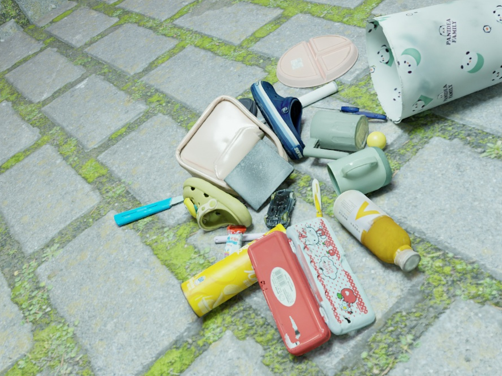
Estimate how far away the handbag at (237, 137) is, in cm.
114.1
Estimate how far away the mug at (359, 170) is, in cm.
99.3
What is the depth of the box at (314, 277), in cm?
85.2
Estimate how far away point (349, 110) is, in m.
1.152
